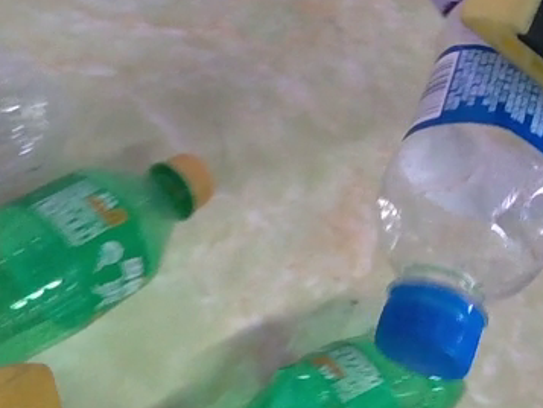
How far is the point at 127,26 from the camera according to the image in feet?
1.285

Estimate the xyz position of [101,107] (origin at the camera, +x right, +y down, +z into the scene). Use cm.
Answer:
(-9.6, -5.6, 35.4)

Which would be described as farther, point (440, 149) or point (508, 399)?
point (508, 399)

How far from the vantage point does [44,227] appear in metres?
0.243

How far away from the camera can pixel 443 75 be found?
0.210 metres

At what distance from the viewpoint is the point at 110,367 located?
29.1cm

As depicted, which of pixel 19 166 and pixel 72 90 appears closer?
pixel 19 166

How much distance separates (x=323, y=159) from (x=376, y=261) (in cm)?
8.2

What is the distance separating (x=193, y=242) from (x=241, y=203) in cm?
4.4

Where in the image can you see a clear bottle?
(476, 189)

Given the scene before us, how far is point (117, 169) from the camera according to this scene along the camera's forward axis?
34.1 centimetres

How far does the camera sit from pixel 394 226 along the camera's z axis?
0.620 feet

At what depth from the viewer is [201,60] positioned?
413 mm

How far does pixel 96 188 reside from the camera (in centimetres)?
26.1

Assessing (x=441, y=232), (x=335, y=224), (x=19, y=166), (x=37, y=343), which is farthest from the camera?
(x=335, y=224)

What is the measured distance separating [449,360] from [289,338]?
185 mm

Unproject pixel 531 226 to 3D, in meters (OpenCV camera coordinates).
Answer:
(0.080, 0.007, 0.177)

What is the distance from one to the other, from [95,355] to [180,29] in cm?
22.7
